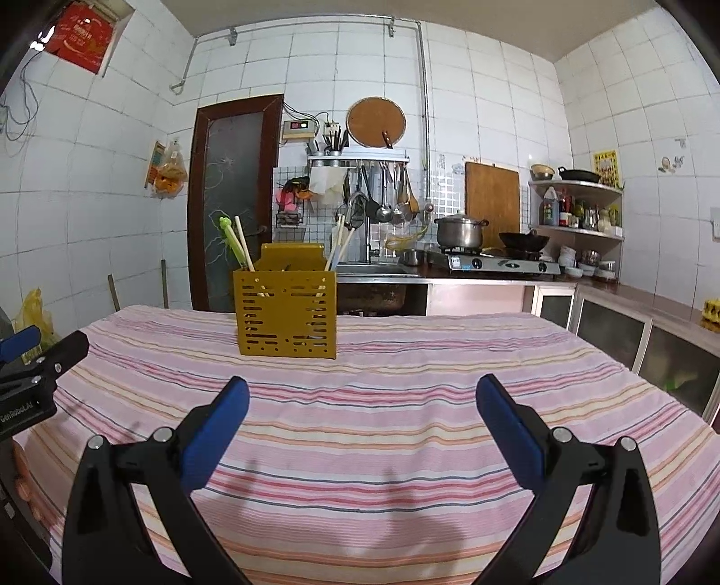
Which is further into the scene, the point at [347, 317] or the point at [217, 84]?
The point at [217, 84], it's more distant.
I'd like to know the distance between the point at [347, 317] and the point at [418, 129]. I need it in cm.
About 152 centimetres.
which is deeper the point at [501, 395] or the point at [418, 129]
The point at [418, 129].
Tell me the distance from the viewpoint to the point at [294, 323]. I need it in cm.
About 39 centimetres.
what is distance of the point at [162, 182] to the camera
I need it in cm.
Maybe 138 centimetres.
